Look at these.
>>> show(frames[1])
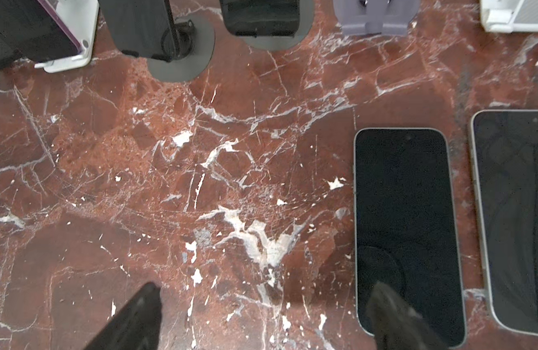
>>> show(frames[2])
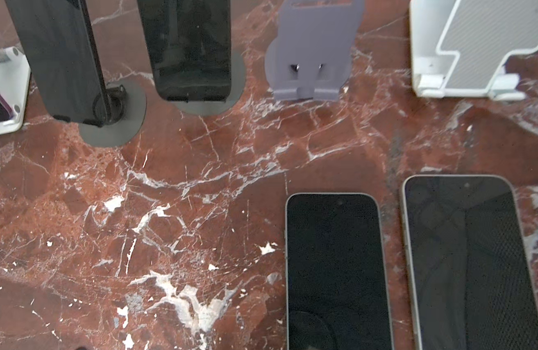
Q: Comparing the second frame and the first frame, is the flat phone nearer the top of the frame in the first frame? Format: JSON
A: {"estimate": "yes"}
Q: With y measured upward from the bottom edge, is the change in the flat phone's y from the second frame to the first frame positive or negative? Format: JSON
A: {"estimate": "positive"}
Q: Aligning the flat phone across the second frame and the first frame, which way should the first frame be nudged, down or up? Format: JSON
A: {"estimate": "down"}
